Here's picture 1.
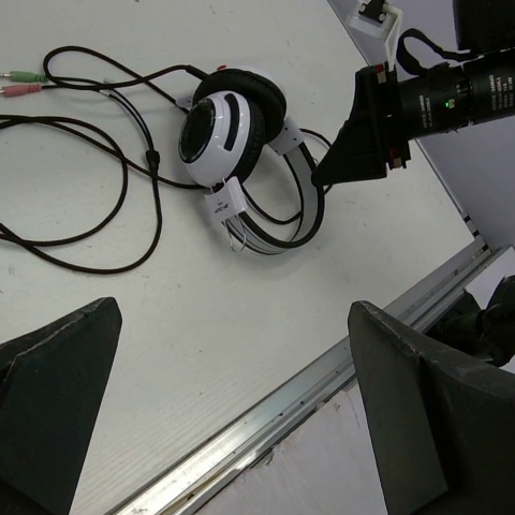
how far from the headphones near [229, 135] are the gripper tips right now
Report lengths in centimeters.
About 27.4 centimeters from the headphones near [229, 135].
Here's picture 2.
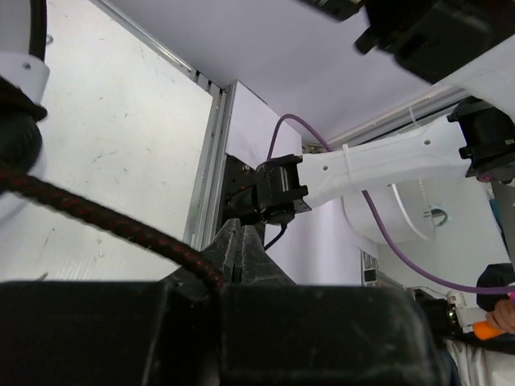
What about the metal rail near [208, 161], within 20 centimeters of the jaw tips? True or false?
False
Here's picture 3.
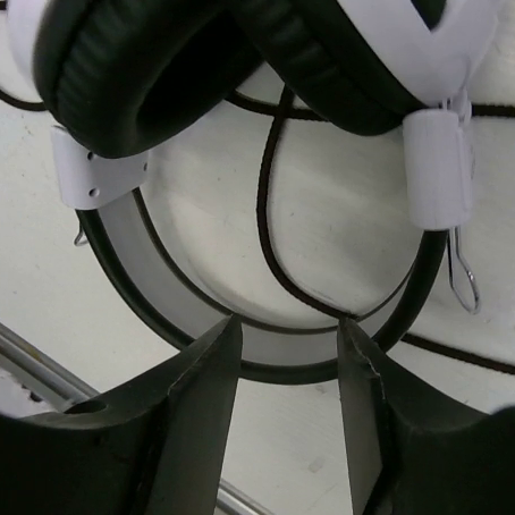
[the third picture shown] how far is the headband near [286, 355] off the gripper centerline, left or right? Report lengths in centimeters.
Should be 0.4 centimeters left.
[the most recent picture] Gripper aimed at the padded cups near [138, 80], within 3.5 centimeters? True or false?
False
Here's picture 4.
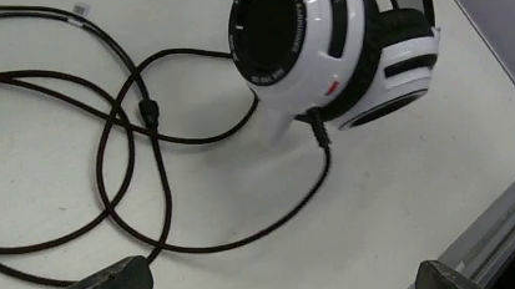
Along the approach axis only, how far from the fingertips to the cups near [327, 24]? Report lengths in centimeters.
Around 16.0 centimeters forward.
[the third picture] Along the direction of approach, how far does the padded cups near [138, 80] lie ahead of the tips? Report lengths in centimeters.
Approximately 3.8 centimeters.
